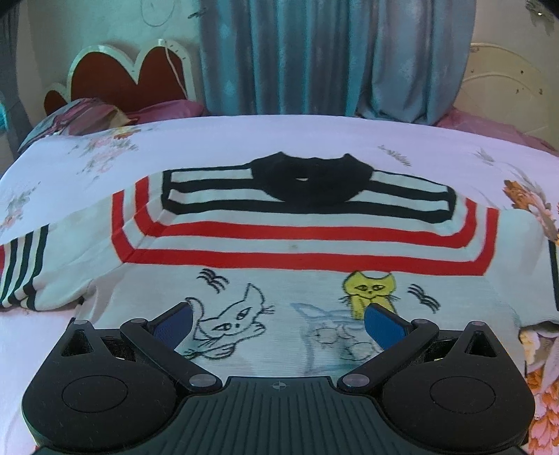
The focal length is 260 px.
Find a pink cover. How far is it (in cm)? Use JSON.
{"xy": [458, 120], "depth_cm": 111.1}
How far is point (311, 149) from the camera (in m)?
0.362
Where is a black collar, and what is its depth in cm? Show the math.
Location: (309, 182)
Endpoints: (253, 178), (368, 180)
Span in pixels = √((368 − 253)² + (180 − 178)²) = 115 px
True span ≈ 14.1 cm
Depth = focal length × true span / span in pixels = 260 × 14.1 / 115 = 31.9 cm
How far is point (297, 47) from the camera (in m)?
1.084
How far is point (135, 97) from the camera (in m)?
1.295
